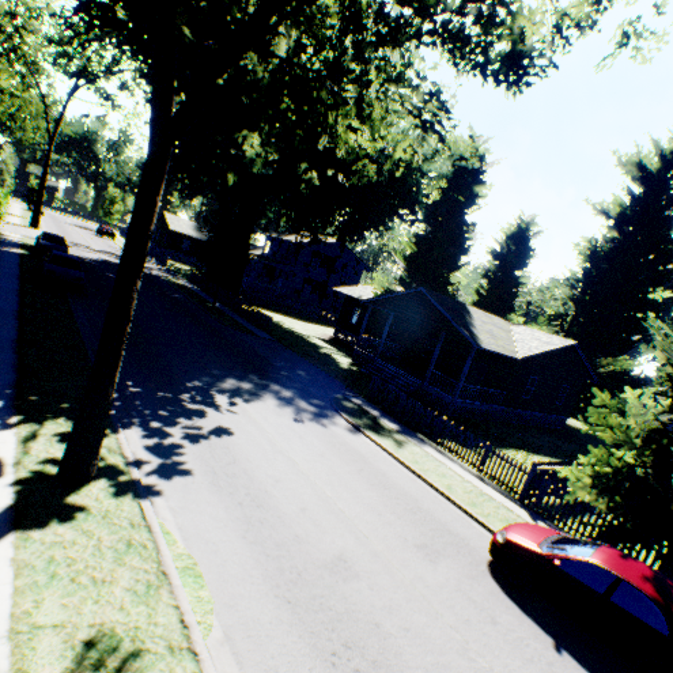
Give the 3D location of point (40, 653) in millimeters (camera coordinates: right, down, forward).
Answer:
(-3448, 3713, 5117)

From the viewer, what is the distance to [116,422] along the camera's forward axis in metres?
11.3

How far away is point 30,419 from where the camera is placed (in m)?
10.2

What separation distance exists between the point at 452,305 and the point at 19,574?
25.7 metres

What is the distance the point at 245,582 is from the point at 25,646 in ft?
10.1

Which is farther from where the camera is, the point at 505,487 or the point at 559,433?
the point at 559,433

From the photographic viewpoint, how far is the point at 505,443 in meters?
22.6

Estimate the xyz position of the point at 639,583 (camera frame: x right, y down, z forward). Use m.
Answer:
(6.06, 4.95, 8.13)

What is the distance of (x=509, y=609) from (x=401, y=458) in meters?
6.81

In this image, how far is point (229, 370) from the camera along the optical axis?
19594 millimetres

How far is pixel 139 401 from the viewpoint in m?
13.3

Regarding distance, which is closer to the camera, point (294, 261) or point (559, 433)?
point (559, 433)

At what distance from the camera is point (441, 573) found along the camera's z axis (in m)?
9.27

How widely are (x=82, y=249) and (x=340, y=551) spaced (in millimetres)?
45900

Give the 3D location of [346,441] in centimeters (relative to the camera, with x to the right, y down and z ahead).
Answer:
(38, 381, 1556)

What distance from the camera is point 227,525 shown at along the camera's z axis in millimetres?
8701

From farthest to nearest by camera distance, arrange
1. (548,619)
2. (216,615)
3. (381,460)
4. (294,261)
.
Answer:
(294,261) > (381,460) > (548,619) > (216,615)

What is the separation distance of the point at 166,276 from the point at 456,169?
2969cm

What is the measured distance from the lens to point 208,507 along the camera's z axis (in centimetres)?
910

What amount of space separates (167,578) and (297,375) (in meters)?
15.9

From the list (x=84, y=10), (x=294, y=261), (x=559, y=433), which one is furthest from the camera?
(x=294, y=261)

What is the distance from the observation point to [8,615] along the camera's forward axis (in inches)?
216

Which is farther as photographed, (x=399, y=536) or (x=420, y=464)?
(x=420, y=464)
